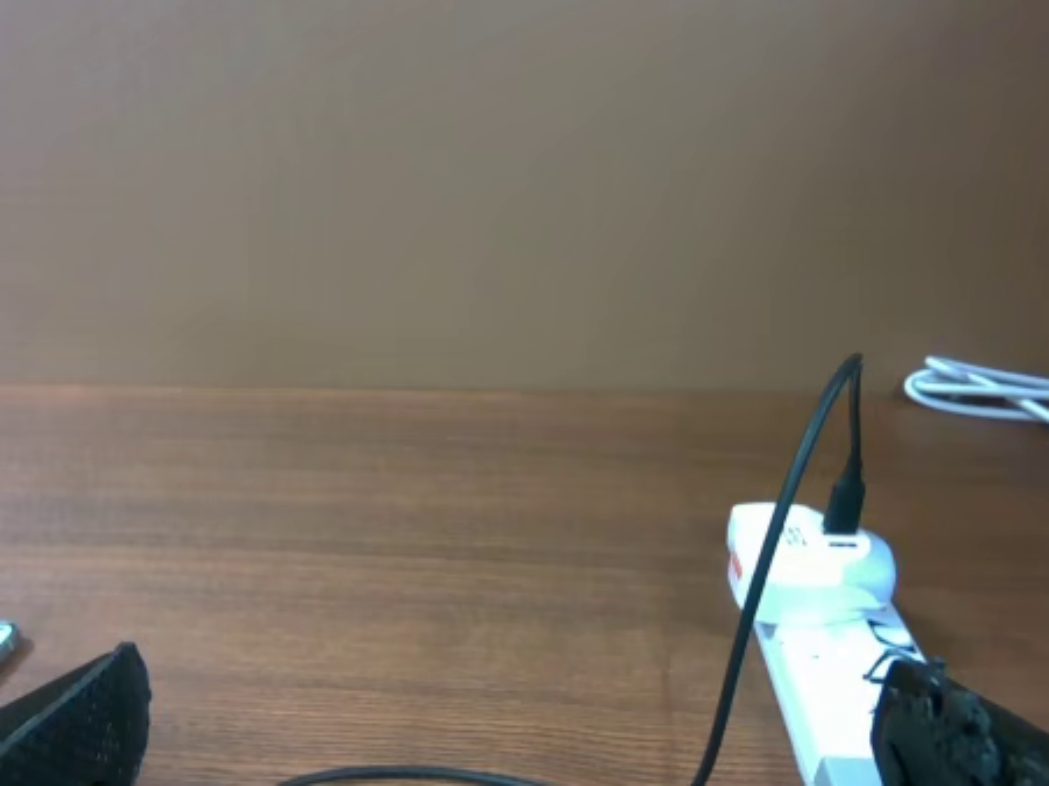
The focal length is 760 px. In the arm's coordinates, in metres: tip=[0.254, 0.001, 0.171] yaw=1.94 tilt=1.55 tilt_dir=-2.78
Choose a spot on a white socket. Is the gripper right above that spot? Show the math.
White socket: pixel (824, 610)
Going straight down, the gripper lands: below the picture
Gap right in the picture ≈ 0.138 m
Gap up in the picture ≈ 0.193 m
Picture right, in the arm's axes = (cos(yaw), sin(yaw)) = (cos(1.94), sin(1.94)) = (-0.361, 0.933)
Picture up, in the arm's axes = (-sin(yaw), cos(yaw)) = (-0.933, -0.361)
Move = gap right * picture right + gap up * picture up = 0.138 * (-0.361, 0.933) + 0.193 * (-0.933, -0.361) = (-0.230, 0.059) m
New position = tip + move = (0.254, 0.001) + (-0.230, 0.059) = (0.024, 0.060) m
Length of the move = sqrt((-0.230)^2 + 0.059^2) = 0.237 m
Lined up (within 0.02 m)? 0.237 >= 0.02, so no
